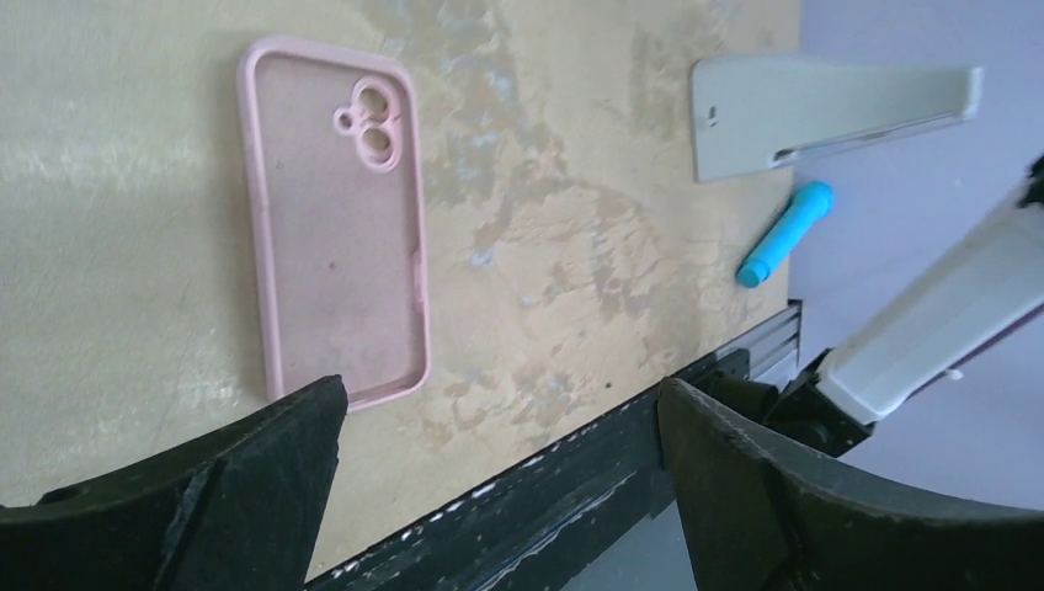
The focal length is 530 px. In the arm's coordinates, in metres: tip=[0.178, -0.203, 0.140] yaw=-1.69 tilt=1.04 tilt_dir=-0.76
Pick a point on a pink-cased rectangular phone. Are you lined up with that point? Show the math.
Pink-cased rectangular phone: pixel (328, 107)
Spot straight below the gripper: (305, 337)
Gap right in the image ≈ 0.011 m
Gap up in the image ≈ 0.101 m
Image right, in the arm's axes = (cos(yaw), sin(yaw)) = (cos(-1.69), sin(-1.69)) = (-0.119, -0.993)
Image up, in the arm's axes = (-sin(yaw), cos(yaw)) = (0.993, -0.119)
Move = gap right · image right + gap up · image up = 0.011 · (-0.119, -0.993) + 0.101 · (0.993, -0.119) = (0.099, -0.023) m
Target = tip + move = (0.178, -0.203) + (0.099, -0.023) = (0.277, -0.226) m
Distance to move = √(0.099² + (-0.023)²) = 0.102 m
Lined up (within 0.02 m)? 0.102 ≥ 0.02, so no
